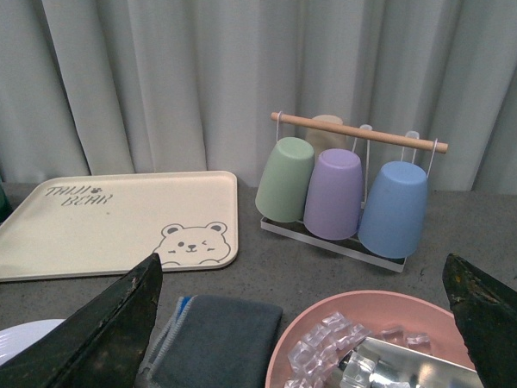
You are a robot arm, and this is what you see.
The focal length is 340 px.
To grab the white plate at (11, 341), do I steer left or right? left
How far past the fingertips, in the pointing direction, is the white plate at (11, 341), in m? 0.153 meters
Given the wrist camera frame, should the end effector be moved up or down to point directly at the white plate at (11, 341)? down
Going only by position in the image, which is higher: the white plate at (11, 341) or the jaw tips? the jaw tips
